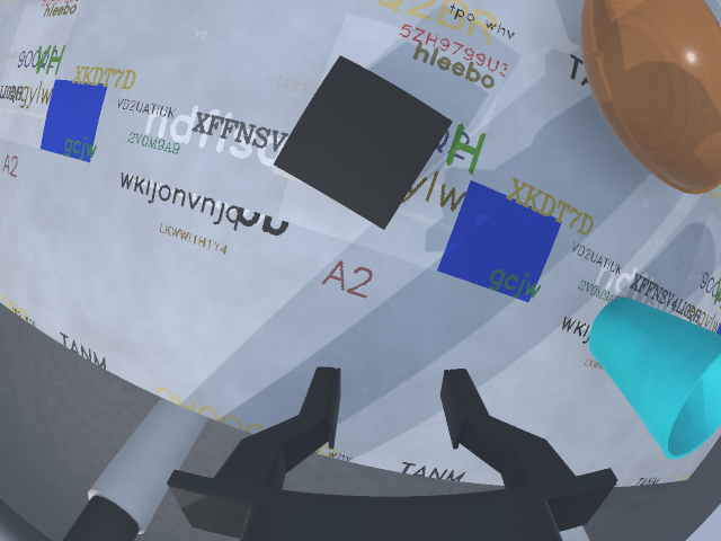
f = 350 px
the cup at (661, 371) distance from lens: 5 inches
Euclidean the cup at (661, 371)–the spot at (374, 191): 7 inches
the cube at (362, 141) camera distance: 5 inches
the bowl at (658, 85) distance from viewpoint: 7 inches
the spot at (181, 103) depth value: 7 inches
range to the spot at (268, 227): 8 inches
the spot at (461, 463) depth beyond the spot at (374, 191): 4 inches
